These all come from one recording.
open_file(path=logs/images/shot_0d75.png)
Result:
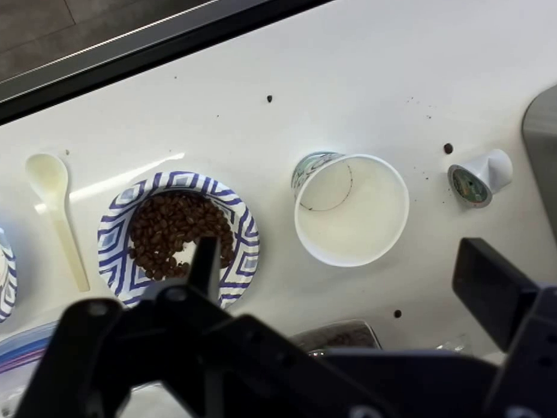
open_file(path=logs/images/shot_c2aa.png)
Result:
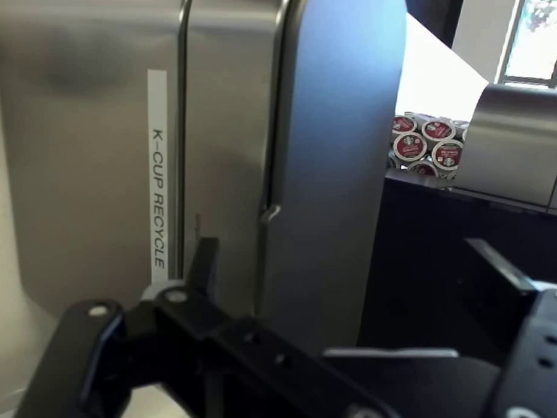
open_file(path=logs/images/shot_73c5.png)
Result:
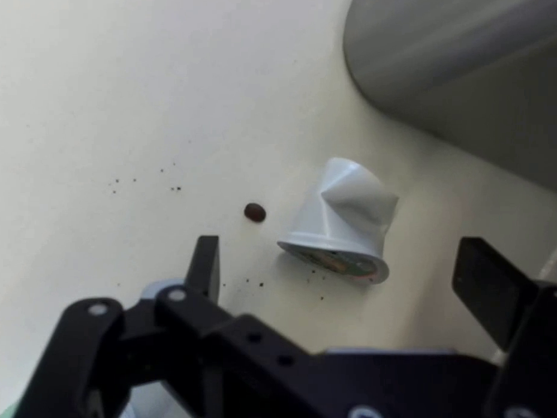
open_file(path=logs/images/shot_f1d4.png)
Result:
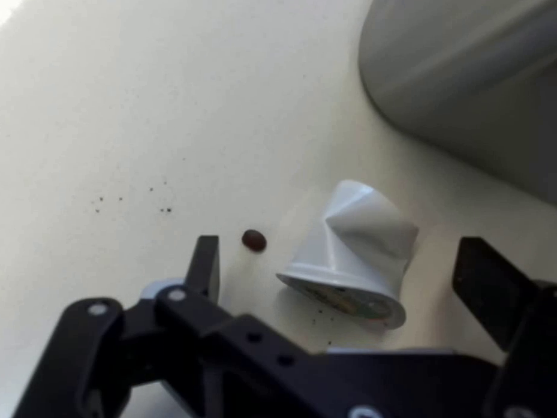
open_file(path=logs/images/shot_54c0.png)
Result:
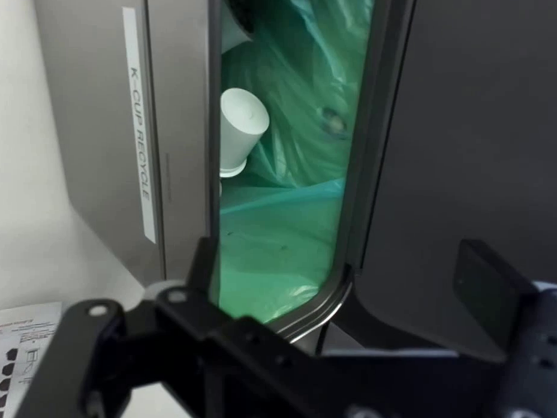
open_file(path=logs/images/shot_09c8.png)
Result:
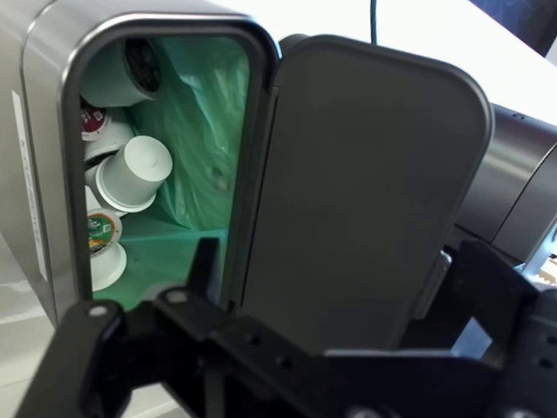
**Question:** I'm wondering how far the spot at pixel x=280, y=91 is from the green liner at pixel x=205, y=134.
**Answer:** 6.8 centimetres

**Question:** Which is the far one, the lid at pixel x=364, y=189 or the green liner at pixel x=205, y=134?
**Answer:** the green liner

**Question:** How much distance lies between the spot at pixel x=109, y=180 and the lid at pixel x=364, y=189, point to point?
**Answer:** 19.2 centimetres

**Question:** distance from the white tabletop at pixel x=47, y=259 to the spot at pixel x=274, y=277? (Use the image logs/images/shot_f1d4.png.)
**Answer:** 9.2 centimetres

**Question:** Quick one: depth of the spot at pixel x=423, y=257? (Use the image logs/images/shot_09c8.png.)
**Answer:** 24.1 centimetres

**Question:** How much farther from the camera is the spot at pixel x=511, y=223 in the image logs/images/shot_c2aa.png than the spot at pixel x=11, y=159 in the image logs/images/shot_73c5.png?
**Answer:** 21.2 centimetres

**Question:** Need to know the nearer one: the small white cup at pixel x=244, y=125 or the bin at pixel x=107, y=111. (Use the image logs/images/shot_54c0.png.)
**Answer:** the bin

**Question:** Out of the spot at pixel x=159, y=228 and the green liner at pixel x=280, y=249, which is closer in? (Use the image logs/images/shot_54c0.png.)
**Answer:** the spot at pixel x=159, y=228

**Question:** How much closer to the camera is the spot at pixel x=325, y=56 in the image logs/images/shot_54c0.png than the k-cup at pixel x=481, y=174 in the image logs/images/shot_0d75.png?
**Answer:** 17.3 centimetres

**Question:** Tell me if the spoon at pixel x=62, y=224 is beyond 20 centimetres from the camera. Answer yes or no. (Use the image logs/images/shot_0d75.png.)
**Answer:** yes

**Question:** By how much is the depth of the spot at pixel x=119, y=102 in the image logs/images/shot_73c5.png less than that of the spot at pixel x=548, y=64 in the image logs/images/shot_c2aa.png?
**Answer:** 313.9 centimetres

